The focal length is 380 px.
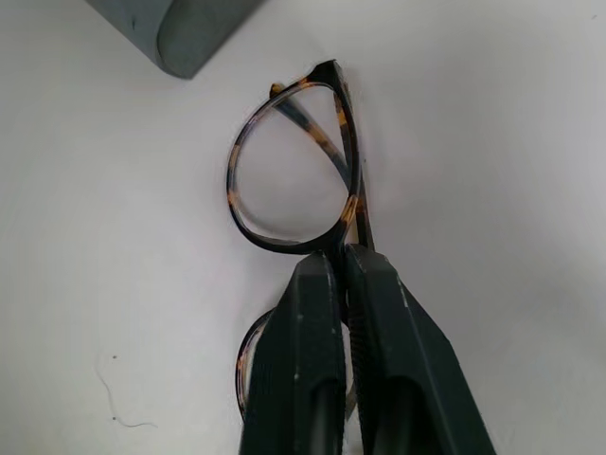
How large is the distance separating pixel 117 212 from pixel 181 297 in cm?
3.7

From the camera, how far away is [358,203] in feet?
0.37

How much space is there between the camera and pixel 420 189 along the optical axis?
0.375ft

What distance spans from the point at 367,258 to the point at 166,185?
76 millimetres

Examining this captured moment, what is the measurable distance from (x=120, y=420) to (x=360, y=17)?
15.5cm

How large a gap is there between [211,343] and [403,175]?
3.15 inches

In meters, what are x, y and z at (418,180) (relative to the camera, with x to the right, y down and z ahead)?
(0.036, -0.014, 0.115)

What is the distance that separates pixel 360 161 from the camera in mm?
114

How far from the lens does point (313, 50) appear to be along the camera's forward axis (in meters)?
0.13

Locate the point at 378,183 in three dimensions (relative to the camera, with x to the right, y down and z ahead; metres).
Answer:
(0.024, -0.013, 0.116)

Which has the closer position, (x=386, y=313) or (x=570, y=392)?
(x=386, y=313)

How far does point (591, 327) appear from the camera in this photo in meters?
0.10

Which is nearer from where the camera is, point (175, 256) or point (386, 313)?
point (386, 313)

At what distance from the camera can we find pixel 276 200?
119 mm

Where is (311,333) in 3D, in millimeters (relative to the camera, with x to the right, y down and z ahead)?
(2, 18, 63)

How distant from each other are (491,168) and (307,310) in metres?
0.08

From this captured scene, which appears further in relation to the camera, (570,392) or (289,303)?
(570,392)

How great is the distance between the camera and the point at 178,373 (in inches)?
4.62

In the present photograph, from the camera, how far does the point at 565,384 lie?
103 mm

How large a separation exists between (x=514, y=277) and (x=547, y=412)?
3.8 cm

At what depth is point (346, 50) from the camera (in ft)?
0.41
